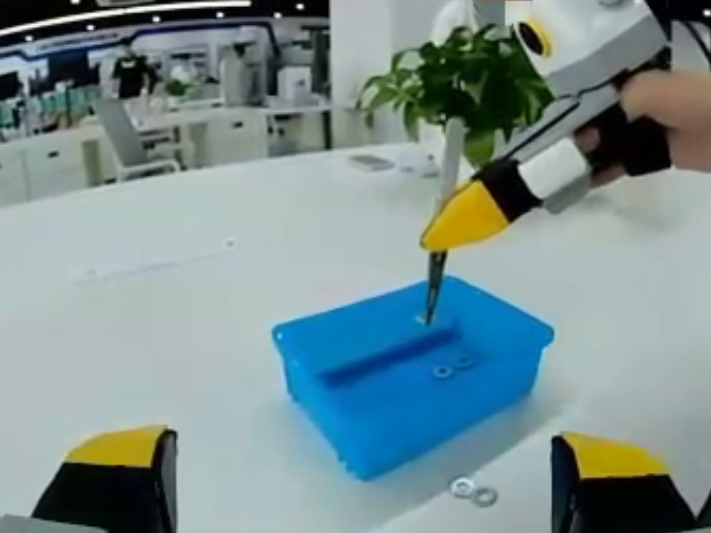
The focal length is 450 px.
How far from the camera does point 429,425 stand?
0.26 m

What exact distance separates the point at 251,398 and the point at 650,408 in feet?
1.00

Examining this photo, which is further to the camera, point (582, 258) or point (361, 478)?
point (582, 258)

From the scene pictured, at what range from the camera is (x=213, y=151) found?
8.795 feet

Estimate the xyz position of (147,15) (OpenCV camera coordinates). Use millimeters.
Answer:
(-2511, -2890, 4276)

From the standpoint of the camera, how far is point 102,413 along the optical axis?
29.6 cm

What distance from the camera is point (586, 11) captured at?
18.4 centimetres

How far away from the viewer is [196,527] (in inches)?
8.48

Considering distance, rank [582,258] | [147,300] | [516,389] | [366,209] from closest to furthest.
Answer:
[516,389] < [147,300] < [582,258] < [366,209]

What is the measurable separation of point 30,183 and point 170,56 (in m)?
3.10

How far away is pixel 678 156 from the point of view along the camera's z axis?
0.683ft

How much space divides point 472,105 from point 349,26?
3038mm

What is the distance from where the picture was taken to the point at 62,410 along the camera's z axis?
0.29 m

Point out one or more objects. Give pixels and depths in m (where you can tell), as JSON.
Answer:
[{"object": "container", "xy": [366, 400]}, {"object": "tweezers", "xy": [434, 281], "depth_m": 0.262}, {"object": "loose washer", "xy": [470, 487], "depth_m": 0.241}, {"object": "potted plant", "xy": [461, 81], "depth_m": 0.655}]

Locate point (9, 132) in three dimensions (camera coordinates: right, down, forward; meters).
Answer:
(-4.023, -1.405, 3.855)

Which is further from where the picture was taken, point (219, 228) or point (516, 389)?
point (219, 228)

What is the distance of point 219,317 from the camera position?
0.43m

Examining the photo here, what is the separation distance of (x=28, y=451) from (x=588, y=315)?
51.0 centimetres
